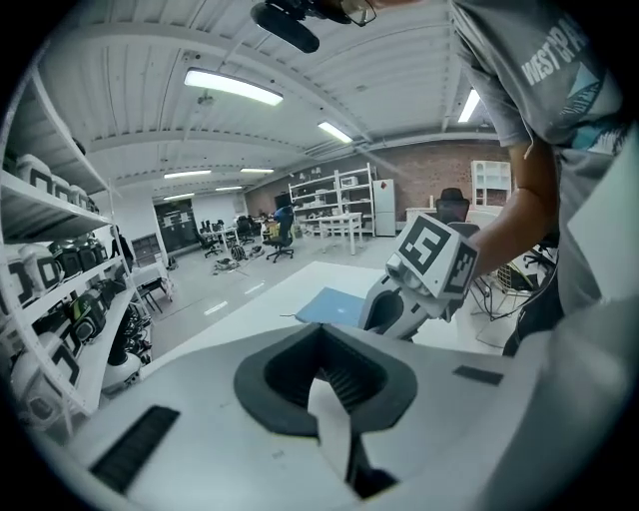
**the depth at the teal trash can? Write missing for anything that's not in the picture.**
missing

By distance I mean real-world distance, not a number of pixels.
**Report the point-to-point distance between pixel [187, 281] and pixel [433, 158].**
6.9 m

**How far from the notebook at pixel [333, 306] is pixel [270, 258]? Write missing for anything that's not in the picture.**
3.3 m

